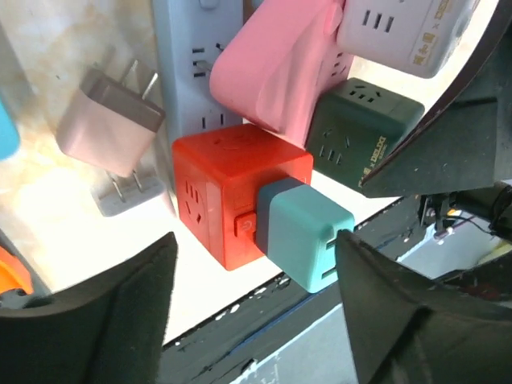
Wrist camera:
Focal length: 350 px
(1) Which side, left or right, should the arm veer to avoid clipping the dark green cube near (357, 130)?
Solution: left
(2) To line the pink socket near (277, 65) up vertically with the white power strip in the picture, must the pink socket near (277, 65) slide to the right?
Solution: no
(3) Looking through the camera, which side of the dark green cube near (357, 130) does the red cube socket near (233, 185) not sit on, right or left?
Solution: right
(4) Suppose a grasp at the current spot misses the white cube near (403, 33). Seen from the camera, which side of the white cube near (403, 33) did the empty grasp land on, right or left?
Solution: left
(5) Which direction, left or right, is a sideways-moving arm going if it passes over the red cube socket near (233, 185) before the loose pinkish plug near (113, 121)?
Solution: left
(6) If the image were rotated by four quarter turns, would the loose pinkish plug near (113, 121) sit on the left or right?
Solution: left
